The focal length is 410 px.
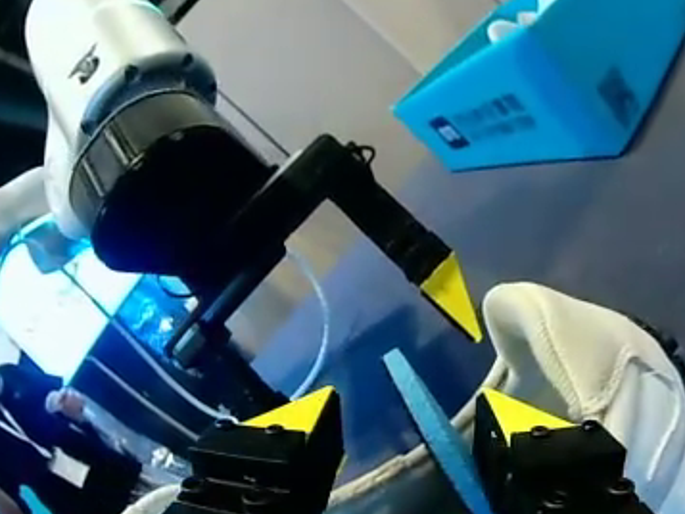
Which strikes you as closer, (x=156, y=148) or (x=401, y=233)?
(x=156, y=148)

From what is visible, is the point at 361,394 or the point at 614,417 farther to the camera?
the point at 361,394

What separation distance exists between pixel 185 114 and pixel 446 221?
0.428 meters

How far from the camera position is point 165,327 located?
6.603ft

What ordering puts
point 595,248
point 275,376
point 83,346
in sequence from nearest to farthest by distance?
point 595,248 → point 275,376 → point 83,346

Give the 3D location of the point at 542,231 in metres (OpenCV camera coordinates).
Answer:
(0.172, -0.022, 0.320)

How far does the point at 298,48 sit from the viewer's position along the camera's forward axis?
5.319ft

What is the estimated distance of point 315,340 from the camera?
0.621 m

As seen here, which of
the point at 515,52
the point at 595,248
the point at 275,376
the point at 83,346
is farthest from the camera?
the point at 83,346

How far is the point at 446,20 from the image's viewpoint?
1670mm

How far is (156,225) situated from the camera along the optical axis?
136 mm

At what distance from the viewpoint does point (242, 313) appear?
2068mm

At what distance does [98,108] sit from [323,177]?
0.122 meters

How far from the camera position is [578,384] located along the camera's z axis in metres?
0.089

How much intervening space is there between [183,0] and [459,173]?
575.3 cm

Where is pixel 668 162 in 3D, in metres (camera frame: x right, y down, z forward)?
(0.242, -0.072, 0.225)

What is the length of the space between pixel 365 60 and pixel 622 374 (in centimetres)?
177.8

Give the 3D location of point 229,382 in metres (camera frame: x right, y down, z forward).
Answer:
(-0.055, 0.059, 0.182)

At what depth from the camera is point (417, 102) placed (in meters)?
0.505

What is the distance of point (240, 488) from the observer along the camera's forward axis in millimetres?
75

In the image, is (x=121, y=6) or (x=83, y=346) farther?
(x=83, y=346)

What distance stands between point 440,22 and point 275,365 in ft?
5.645

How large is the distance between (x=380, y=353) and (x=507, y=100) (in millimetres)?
291
